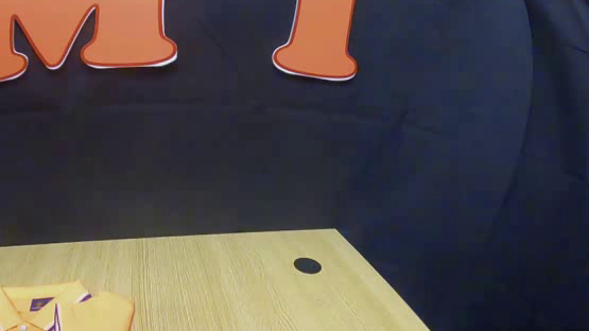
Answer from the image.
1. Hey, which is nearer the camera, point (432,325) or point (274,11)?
point (274,11)
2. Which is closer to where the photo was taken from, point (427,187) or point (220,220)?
point (220,220)
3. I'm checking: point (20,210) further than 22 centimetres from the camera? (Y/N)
Y
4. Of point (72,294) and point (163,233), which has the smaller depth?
point (72,294)
